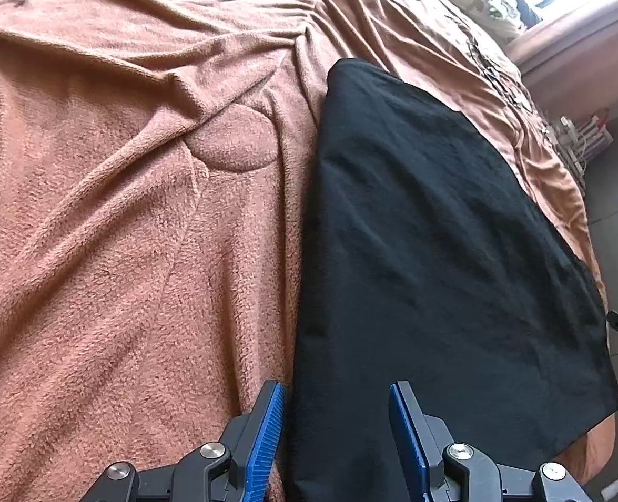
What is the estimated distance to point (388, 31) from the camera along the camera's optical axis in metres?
0.35

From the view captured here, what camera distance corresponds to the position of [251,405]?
10.4cm

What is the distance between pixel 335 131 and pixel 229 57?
91mm

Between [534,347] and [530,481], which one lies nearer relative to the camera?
[530,481]

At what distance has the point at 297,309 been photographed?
12.9cm

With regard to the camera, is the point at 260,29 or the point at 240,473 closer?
the point at 240,473

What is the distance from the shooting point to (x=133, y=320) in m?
0.10

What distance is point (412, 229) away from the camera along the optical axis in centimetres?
16.3

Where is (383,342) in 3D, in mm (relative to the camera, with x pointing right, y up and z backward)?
(31, -38, -128)

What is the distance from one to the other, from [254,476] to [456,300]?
134mm

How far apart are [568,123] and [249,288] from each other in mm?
1669

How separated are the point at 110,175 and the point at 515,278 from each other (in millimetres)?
235

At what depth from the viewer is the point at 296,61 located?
0.22 metres

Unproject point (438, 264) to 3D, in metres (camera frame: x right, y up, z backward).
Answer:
(0.068, -0.006, -0.162)

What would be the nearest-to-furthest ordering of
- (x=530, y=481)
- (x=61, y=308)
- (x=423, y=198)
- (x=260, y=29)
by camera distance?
1. (x=530, y=481)
2. (x=61, y=308)
3. (x=423, y=198)
4. (x=260, y=29)

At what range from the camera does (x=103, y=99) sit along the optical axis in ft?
0.41

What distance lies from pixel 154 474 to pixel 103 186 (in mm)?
104

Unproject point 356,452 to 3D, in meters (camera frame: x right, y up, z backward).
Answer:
(0.017, -0.073, -0.102)

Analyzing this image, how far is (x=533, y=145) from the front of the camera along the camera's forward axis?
47.8cm

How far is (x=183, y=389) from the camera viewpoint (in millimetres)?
97

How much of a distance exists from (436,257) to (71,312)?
0.549 feet

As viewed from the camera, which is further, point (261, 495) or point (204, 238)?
point (204, 238)

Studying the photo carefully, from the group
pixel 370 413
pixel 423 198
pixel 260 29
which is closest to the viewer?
pixel 370 413
